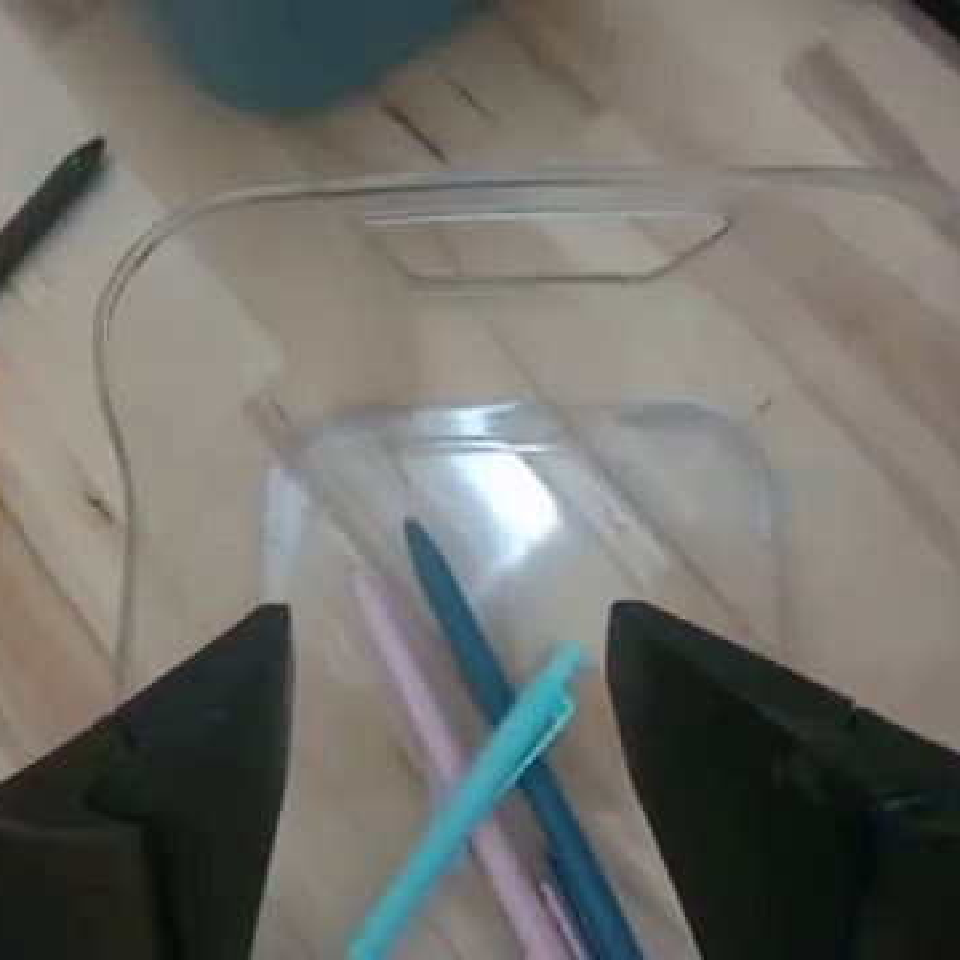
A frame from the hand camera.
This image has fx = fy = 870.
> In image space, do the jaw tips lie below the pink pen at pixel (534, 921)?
no
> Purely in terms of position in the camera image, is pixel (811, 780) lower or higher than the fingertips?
lower
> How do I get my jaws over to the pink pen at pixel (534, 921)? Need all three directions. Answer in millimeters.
34mm right, 133mm down and 78mm forward
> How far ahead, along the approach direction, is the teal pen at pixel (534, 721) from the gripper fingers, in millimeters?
101mm
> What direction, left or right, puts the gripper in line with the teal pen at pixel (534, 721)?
right
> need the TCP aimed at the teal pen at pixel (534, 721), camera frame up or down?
down
